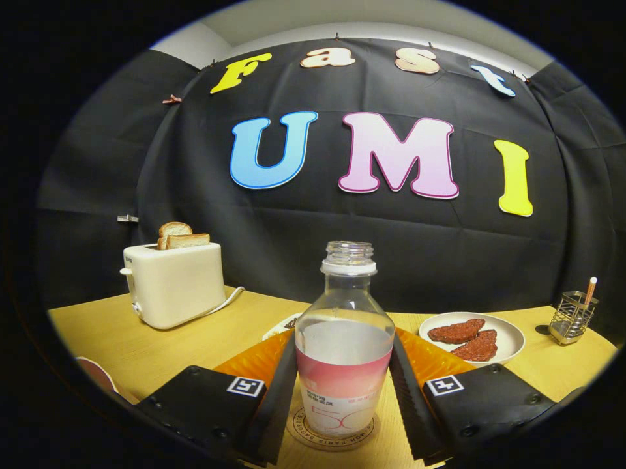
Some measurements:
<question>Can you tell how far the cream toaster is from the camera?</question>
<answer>304 mm.</answer>
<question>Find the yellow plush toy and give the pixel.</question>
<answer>There isn't a yellow plush toy in this view.</answer>
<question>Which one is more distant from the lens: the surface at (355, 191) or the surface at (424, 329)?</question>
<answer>The surface at (355, 191) is further.</answer>
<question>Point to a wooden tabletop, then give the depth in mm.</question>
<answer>(185, 345), 252 mm</answer>
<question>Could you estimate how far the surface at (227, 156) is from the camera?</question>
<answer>The depth is 662 mm.</answer>
